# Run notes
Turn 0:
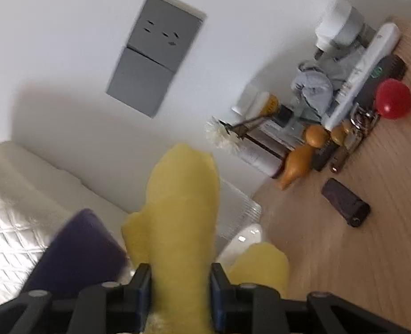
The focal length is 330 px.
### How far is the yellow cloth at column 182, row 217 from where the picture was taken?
Looks like 13.8 centimeters.

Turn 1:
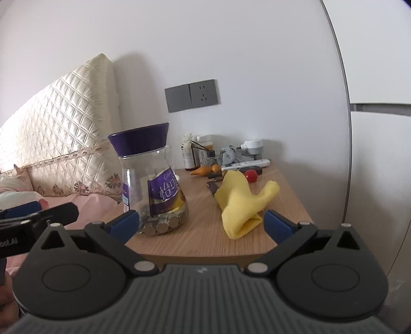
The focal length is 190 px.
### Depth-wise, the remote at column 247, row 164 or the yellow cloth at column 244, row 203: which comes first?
The yellow cloth is nearer.

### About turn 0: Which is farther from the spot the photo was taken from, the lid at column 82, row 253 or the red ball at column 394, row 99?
the red ball

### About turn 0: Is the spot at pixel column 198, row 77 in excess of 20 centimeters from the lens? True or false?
true

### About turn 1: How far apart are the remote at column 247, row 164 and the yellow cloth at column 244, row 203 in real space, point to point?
27.7 centimeters

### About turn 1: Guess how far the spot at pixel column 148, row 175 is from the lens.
It's about 28.6 centimeters away.

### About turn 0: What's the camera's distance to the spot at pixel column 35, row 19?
Maybe 47.6 centimeters.

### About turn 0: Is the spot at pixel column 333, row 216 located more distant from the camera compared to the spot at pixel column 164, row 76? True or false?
false

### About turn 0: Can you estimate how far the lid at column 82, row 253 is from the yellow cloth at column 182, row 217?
Looks like 5.8 centimeters.

